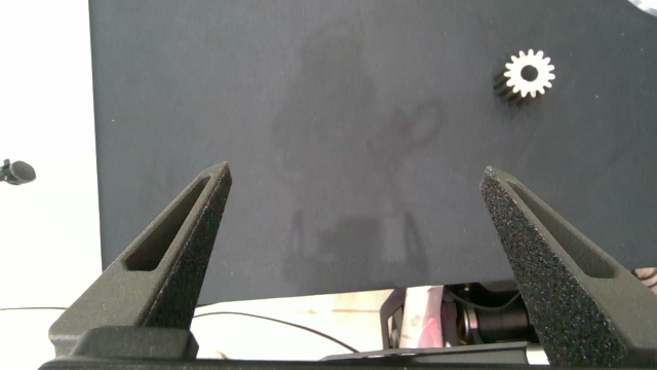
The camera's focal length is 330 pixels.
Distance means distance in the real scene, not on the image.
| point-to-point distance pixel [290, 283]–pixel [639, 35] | 0.400 meters |
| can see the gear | yep |
